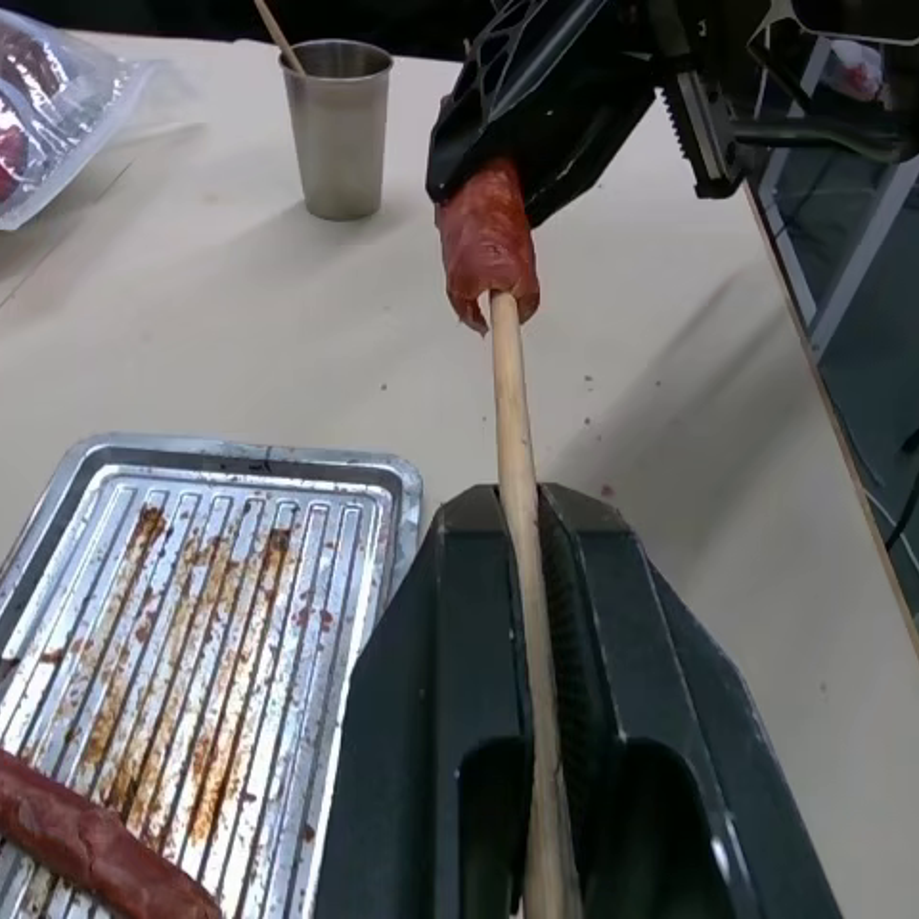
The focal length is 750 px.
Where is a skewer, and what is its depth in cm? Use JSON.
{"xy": [512, 441], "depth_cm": 10.2}
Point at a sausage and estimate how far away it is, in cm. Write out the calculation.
Pixel: (487, 238)
Endpoints: (442, 254), (531, 239)
Size in pixels = √((531 − 442)² + (254 − 239)²) = 90 px
Actual size ≈ 1.8 cm
Distance from the camera = focal length × actual size ÷ size in pixels = 750 × 1.8 ÷ 90 = 15.0 cm
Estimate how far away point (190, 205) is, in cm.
45.1
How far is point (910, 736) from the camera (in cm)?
23.9
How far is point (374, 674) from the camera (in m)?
0.065
